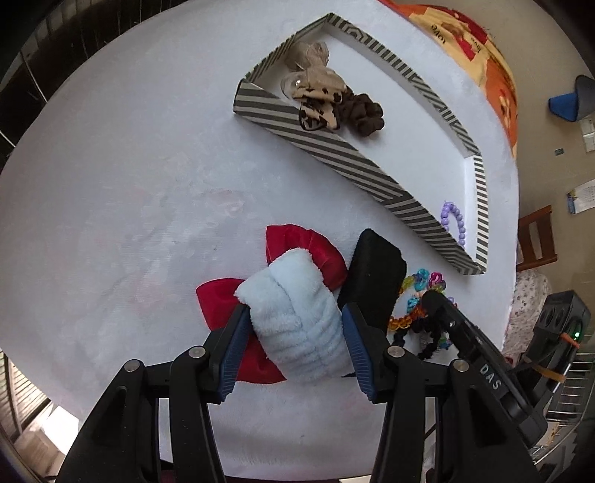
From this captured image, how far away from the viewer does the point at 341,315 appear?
0.388 feet

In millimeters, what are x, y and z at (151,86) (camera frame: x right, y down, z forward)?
(-118, -132, 120)

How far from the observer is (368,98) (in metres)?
0.18

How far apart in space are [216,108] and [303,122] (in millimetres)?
75

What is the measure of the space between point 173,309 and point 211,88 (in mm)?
169

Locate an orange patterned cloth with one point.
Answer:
(480, 45)

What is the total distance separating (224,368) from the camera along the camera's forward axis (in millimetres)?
72

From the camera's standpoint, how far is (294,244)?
0.477 ft

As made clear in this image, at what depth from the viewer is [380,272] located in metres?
0.16

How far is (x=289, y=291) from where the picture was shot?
0.12 meters

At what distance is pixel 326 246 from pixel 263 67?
0.477 ft

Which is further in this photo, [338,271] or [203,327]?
[338,271]

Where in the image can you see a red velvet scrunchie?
(301, 245)

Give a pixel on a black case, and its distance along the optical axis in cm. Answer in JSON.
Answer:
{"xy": [376, 275], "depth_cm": 15.6}

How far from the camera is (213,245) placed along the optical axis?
137 millimetres

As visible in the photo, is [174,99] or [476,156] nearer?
[174,99]

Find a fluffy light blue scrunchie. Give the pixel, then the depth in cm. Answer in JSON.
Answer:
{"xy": [298, 316], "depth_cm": 11.3}

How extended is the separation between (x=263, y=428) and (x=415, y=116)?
1.278 feet

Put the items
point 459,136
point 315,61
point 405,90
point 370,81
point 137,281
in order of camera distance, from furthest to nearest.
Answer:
point 459,136, point 405,90, point 370,81, point 315,61, point 137,281

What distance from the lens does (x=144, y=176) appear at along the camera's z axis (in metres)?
0.12

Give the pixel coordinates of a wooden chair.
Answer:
(537, 238)

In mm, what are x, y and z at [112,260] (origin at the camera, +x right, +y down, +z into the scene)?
(-115, 7, 108)

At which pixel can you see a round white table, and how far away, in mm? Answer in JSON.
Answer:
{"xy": [130, 186], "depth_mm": 116}
